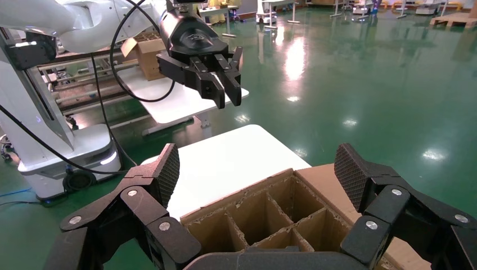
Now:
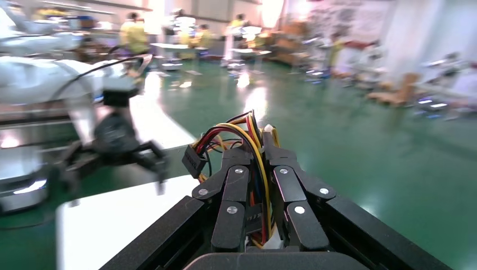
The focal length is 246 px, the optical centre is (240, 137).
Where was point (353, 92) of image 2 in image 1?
[412, 22]
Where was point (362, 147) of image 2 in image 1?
[432, 80]
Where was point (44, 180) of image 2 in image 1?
[115, 153]
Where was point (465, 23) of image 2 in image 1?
out of view
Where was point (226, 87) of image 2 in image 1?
[263, 44]
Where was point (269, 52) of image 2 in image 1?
out of view
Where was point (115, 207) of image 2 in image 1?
[187, 162]
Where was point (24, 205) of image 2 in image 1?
[105, 176]
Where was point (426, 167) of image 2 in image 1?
out of view
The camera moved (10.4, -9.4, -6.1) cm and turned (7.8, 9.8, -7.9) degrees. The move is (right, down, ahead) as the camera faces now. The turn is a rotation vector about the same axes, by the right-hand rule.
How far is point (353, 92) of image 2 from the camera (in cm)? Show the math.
Match in image 1: (412, 22)
Lens distortion: small
With the camera's turn undone = (412, 22) rotated by (-7.8, -9.8, 7.9) degrees = (360, 88)
Shift in x = 360 − 353 = 7 px, too small to triangulate
Estimated depth ≈ 535.3 cm
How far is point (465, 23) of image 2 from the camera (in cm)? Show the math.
Match in image 1: out of view, so can't triangulate
Estimated depth ≈ 418.8 cm
